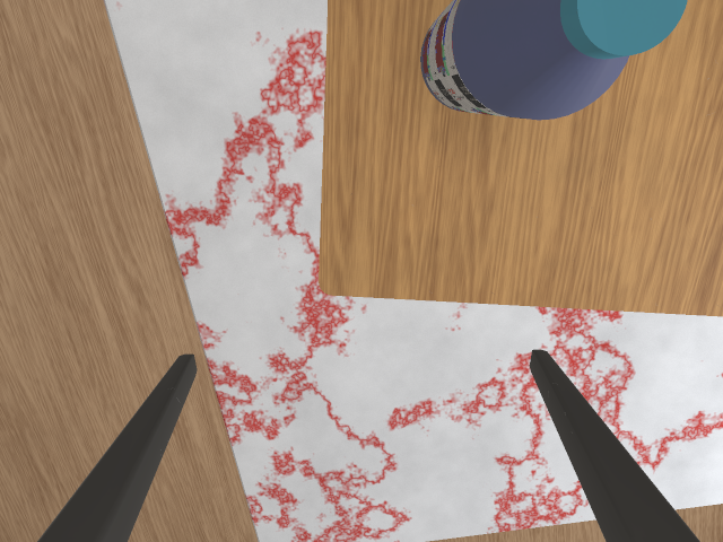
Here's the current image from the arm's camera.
Input: Estimate the camera's range to the bottle at x=538, y=52.
Output: Somewhere near 17.7 centimeters.
Input: What is the true 3D distance from pixel x=79, y=52 to the bottle at x=538, y=52?
Output: Around 109.0 centimeters.
Input: does pixel x=441, y=498 exceed 90 centimeters in distance from the camera
Output: No.
